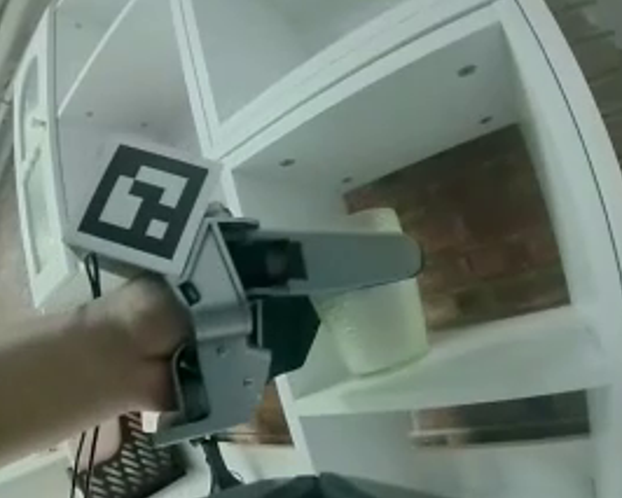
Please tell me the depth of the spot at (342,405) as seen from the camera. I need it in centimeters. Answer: around 27.5 cm
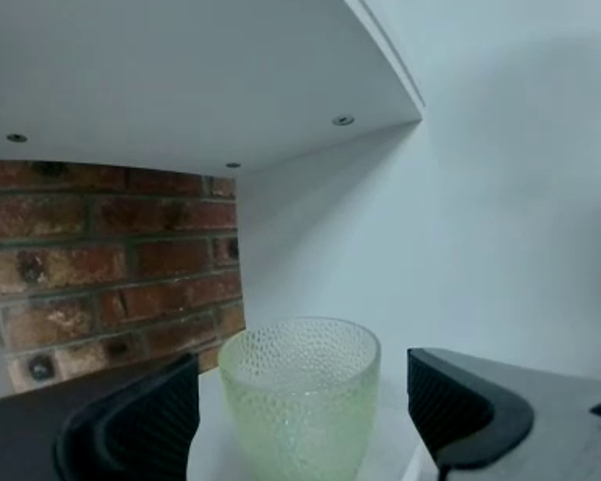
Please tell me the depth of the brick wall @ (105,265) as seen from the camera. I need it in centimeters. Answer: around 24.2 cm
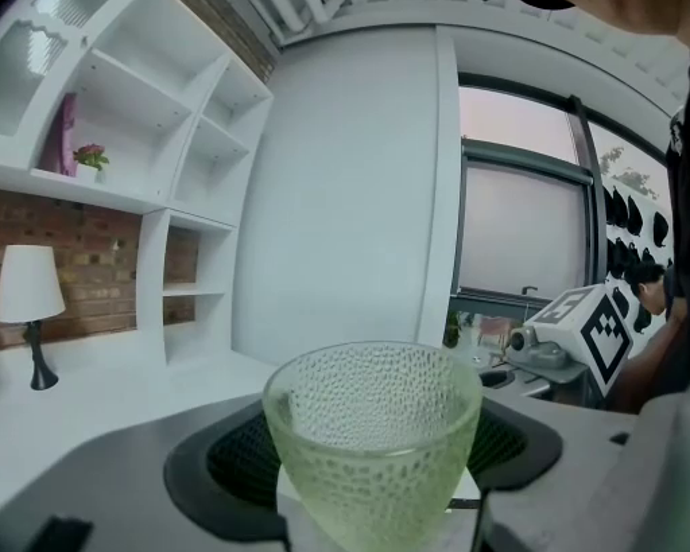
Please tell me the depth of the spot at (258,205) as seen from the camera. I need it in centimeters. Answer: around 95.0 cm
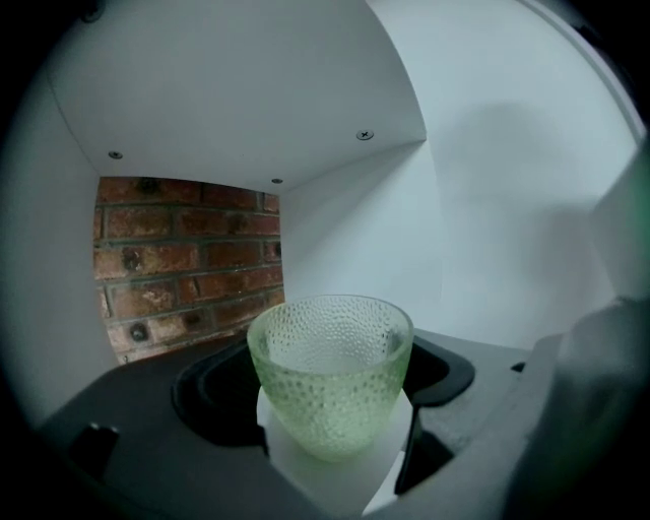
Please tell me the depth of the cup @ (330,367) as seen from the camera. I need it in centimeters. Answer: around 10.4 cm
